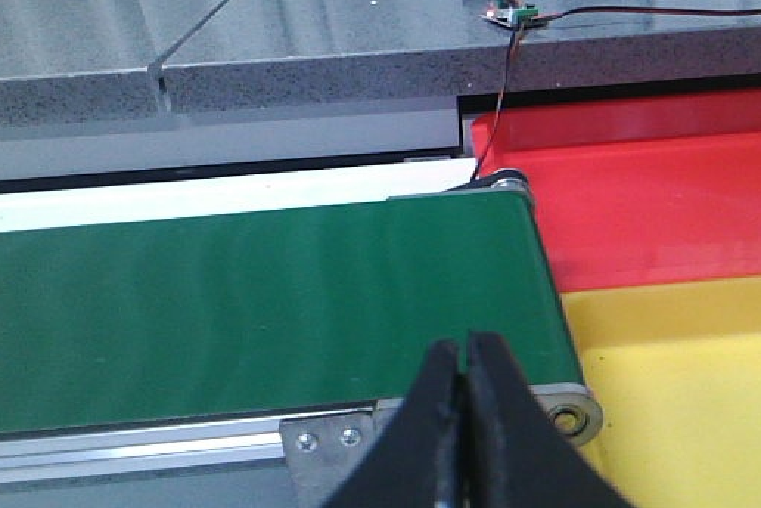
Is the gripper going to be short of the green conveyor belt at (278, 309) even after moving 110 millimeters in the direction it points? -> Yes
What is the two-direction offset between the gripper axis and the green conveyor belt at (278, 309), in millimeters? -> 82 millimeters left, 84 millimeters down
